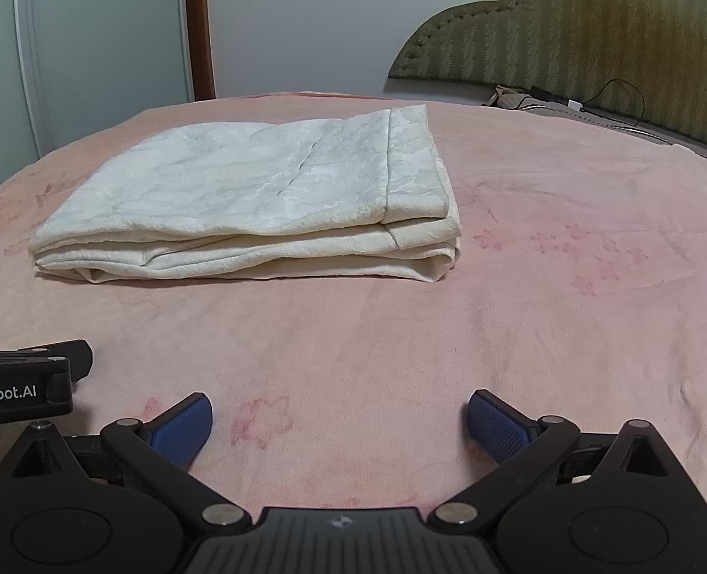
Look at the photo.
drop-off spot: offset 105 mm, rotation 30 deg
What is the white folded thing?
It is a folded piece of white cloth, with a faint pattern.
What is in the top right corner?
A green padded headboard
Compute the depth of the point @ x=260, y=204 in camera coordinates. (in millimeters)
Approximately 229 millimeters.
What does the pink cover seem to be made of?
It seems to be made of soft fabric.
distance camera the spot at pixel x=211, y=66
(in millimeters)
1372 millimeters from the camera.
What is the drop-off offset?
105 mm
